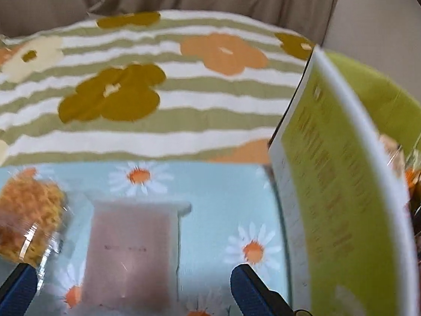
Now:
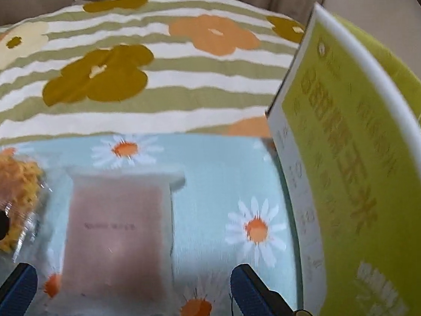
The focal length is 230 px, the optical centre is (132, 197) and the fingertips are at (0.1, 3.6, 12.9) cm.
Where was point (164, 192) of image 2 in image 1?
[172, 218]
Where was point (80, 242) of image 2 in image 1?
[99, 261]
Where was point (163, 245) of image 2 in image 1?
[171, 264]
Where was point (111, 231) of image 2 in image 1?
[126, 252]
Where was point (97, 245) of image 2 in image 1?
[114, 264]
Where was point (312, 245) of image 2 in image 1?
[301, 267]
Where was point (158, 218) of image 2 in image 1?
[167, 240]
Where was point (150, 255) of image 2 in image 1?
[159, 273]
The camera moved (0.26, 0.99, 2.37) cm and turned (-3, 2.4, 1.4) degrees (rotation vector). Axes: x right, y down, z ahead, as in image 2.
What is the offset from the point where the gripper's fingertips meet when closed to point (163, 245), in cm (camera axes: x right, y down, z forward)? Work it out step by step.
In image 1: (171, 264)
Lens distortion: small
With the camera's turn undone = (171, 264) rotated by (3, -2.4, -1.4) degrees = (162, 250)
Parallax in y = 250 - 245 = 5 px, too small to triangulate
Depth: about 13.0 cm
Right of the camera = (x - centre x) * depth / focal length = (163 - 132) * 13.0 / 230 = 1.8 cm
Down from the camera = (y - centre y) * depth / focal length = (245 - 197) * 13.0 / 230 = 2.7 cm
Offset = (right, down, depth) - fingertips = (1.8, 2.7, 13.0) - (0.1, 3.6, 12.9) = (1.7, -0.9, 0.1) cm
Between the fingers? yes
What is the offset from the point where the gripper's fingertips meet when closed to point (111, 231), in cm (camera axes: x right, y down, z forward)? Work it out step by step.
In image 1: (126, 252)
Lens distortion: small
With the camera's turn undone = (126, 252) rotated by (3, -2.4, -1.4) degrees = (118, 240)
Parallax in y = 240 - 231 = 9 px, too small to triangulate
Depth: about 12.8 cm
Right of the camera = (x - centre x) * depth / focal length = (111 - 132) * 12.8 / 230 = -1.2 cm
Down from the camera = (y - centre y) * depth / focal length = (231 - 197) * 12.8 / 230 = 1.9 cm
Offset = (right, down, depth) - fingertips = (-1.2, 1.9, 12.8) - (0.1, 3.6, 12.9) = (-1.3, -1.7, -0.1) cm
Between the fingers? maybe
